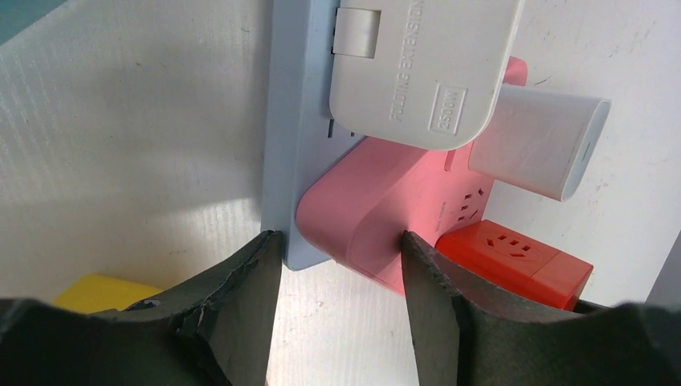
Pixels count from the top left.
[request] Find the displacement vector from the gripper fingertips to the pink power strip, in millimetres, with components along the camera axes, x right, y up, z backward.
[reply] (23, 21, 9)
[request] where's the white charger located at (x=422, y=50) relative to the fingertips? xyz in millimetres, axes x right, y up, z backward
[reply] (27, 65, 37)
